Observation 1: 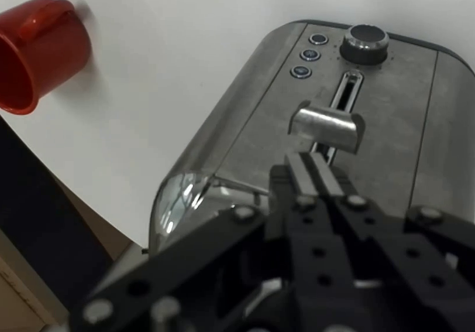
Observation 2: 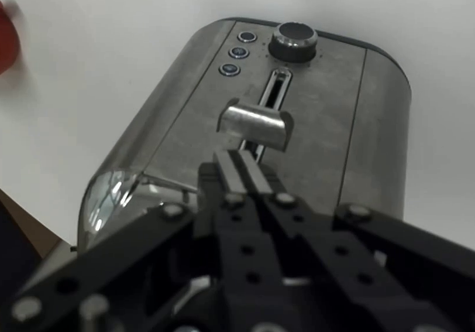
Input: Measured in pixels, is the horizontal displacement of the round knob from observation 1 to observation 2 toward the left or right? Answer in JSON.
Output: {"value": "left"}
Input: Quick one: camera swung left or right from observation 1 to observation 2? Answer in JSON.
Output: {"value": "right"}
